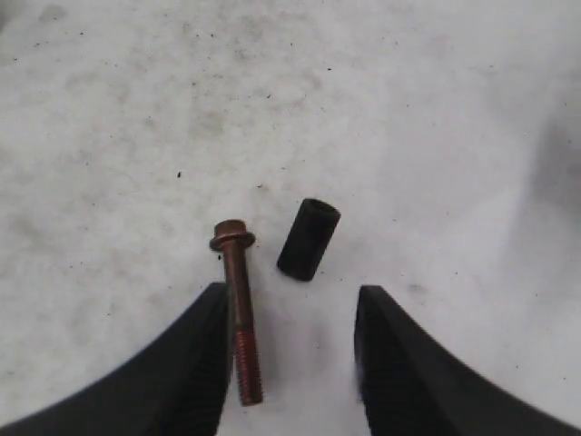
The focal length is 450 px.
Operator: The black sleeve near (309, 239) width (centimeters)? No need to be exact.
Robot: Maybe 2 centimetres.
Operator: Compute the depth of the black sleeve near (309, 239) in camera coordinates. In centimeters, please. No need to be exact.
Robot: About 19 centimetres from the camera.
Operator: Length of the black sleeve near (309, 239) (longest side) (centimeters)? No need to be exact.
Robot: Around 4 centimetres, longest side.
